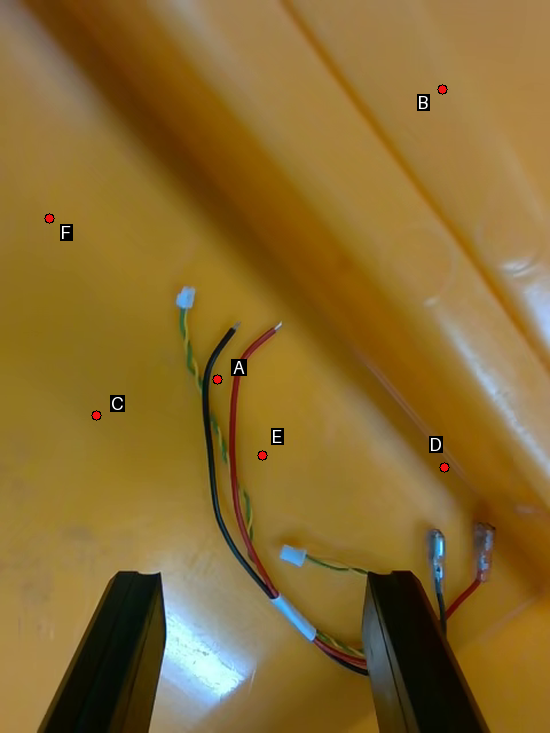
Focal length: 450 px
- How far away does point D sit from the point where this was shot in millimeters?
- Looks like 155 mm.
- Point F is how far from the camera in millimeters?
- Point F sits about 127 mm away.
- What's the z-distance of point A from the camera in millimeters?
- 142 mm, roughly.
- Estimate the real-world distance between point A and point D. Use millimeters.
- Roughly 84 mm.
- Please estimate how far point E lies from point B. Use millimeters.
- Roughly 121 mm.
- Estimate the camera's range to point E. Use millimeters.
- Estimated at 150 mm.
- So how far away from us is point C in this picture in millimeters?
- About 143 mm.
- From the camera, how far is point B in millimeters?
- 125 mm.
